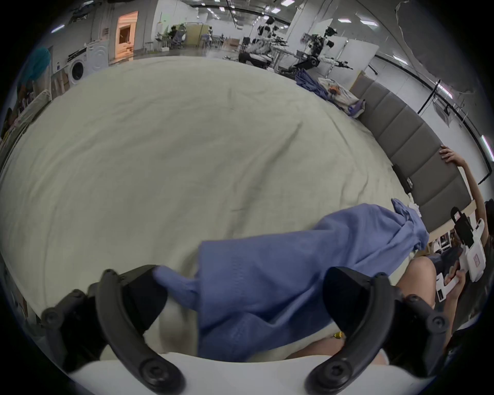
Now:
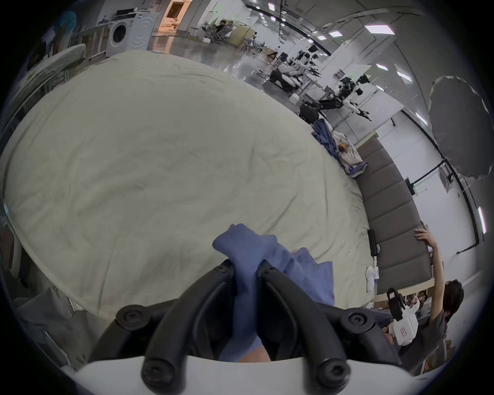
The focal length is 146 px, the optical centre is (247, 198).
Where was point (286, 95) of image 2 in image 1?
[260, 68]
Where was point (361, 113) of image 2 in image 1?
[340, 64]
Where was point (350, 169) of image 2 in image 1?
[349, 109]
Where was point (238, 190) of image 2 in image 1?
[218, 118]
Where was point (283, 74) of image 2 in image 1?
[251, 53]
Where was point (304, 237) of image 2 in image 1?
[333, 166]
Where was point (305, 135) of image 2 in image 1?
[290, 84]
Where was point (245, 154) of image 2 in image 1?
[220, 92]
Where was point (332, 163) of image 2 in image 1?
[329, 104]
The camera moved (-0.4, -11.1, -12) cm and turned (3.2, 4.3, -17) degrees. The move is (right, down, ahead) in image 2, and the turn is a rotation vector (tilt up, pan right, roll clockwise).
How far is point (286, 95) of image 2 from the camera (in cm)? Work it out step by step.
Same point in image 1: (260, 68)
Lens distortion: too large to triangulate
Depth ≈ 289.8 cm
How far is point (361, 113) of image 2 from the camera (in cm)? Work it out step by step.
Same point in image 1: (340, 64)
Lens distortion: too large to triangulate
Depth ≈ 167.8 cm
